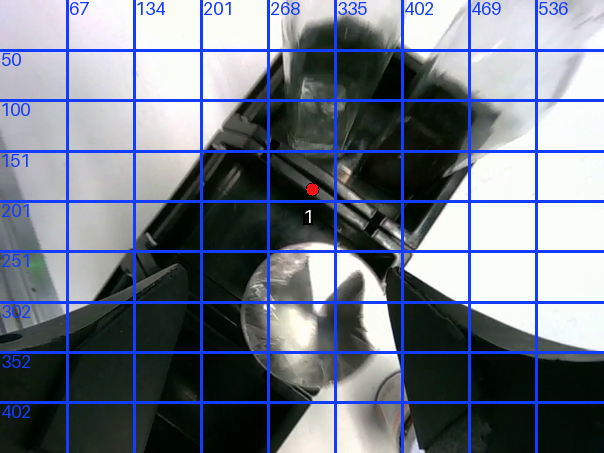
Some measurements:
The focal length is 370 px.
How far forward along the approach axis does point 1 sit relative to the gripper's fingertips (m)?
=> Something like 0.104m.
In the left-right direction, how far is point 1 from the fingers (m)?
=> My estimate is 0.012m right.
